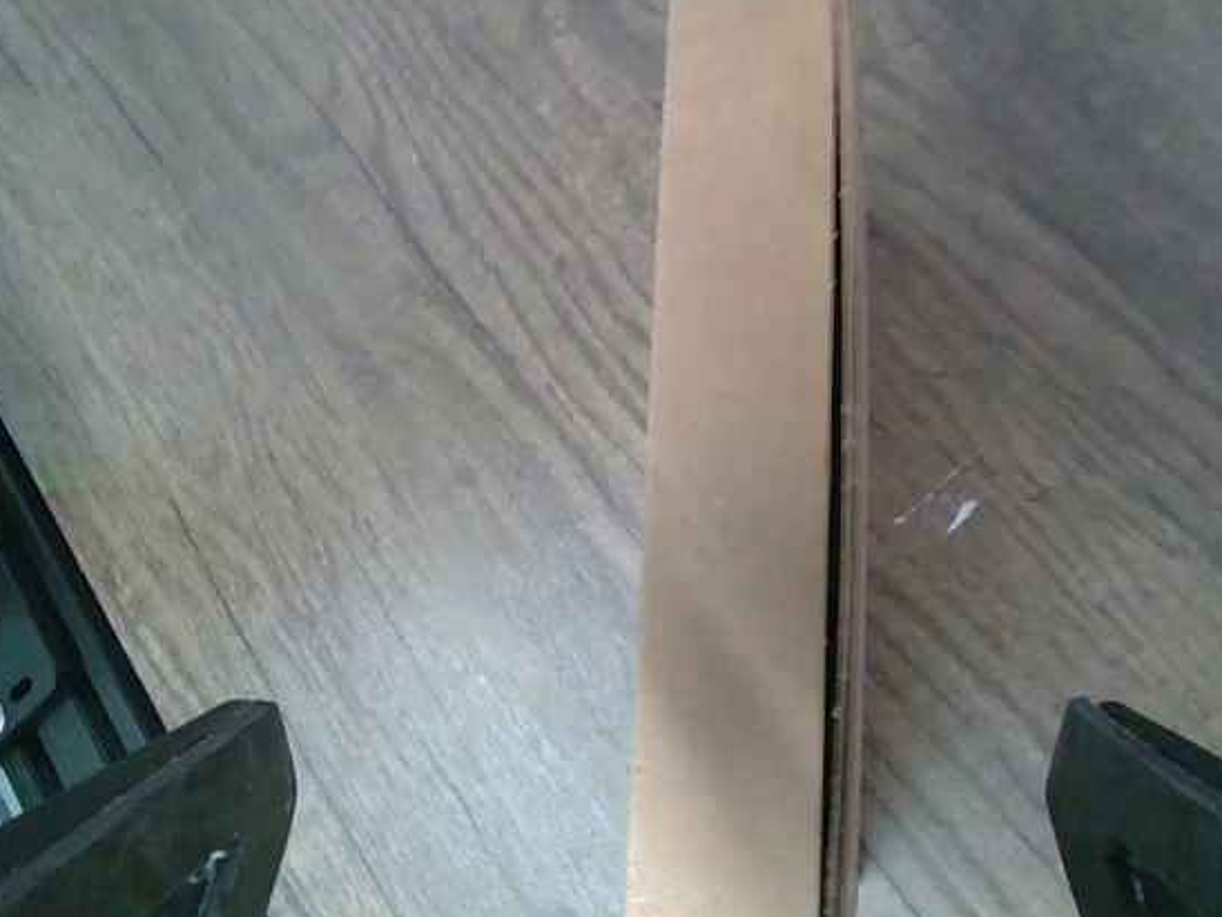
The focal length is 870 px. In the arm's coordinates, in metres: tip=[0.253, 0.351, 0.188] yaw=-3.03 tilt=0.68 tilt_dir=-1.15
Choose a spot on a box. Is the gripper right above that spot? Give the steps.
Box: at (743, 817)
Where the gripper would land: (732, 718)
Gap right in the image ≈ 0.001 m
Gap up in the image ≈ -0.014 m
Image right, in the arm's axes = (cos(yaw), sin(yaw)) = (cos(-3.03), sin(-3.03)) = (-0.994, -0.111)
Image up, in the arm's axes = (-sin(yaw), cos(yaw)) = (0.111, -0.994)
Move = gap right × image right + gap up × image up = 0.001 × (-0.994, -0.111) + (-0.014) × (0.111, -0.994) = (-0.003, 0.014) m
New position = tip + move = (0.253, 0.351) + (-0.003, 0.014) = (0.250, 0.365) m
Distance to move = √((-0.003)² + 0.014²) = 0.014 m
Lined up (within 0.02 m)? 0.014 < 0.02, so yes
